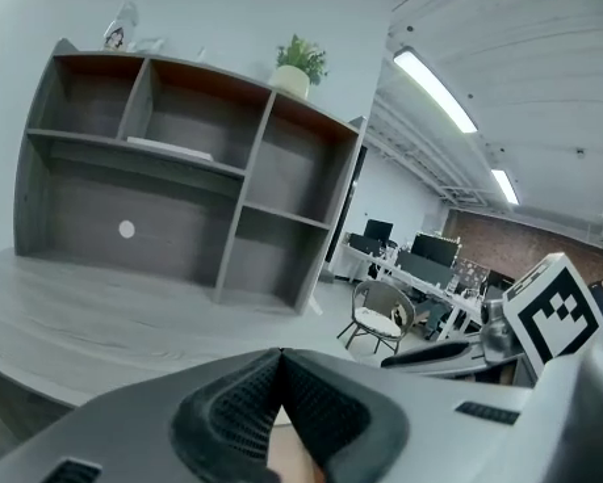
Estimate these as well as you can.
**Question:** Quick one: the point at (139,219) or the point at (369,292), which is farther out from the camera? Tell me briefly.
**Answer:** The point at (369,292) is the more distant one.

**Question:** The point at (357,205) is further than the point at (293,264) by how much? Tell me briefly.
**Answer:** 321cm behind.

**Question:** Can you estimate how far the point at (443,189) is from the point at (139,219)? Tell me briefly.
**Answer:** I get 568cm.

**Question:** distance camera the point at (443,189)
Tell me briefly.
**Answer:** 437cm, roughly.

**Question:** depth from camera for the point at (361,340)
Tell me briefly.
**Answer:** The depth is 195cm.

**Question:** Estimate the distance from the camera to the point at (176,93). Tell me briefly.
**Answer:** That's 41cm.

